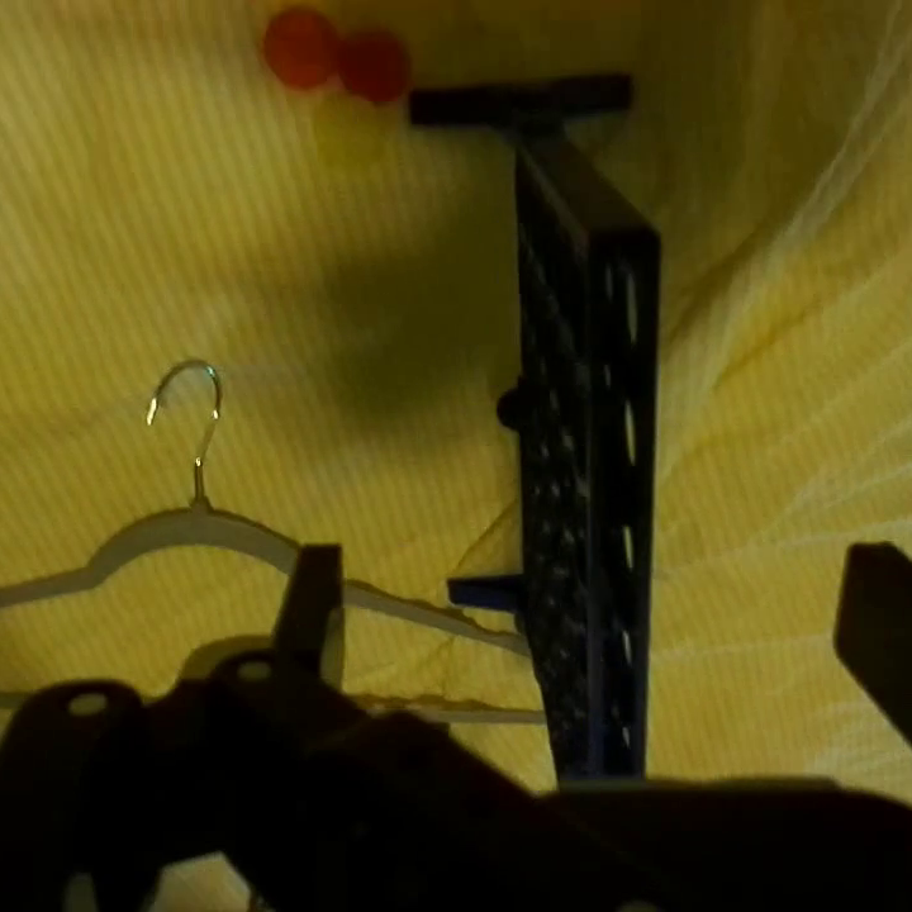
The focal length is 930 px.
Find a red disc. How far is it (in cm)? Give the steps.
Position in the image: (302, 39)
Edge pixels: (262, 47), (337, 47)
Span in the image = 337 − 262 = 75 px
Real span ≈ 3.2 cm
Depth = focal length × real span ÷ span in the image = 930 × 3.2 ÷ 75 = 39.7 cm
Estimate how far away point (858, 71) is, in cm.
39.2
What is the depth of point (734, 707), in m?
0.597
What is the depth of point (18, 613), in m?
0.521
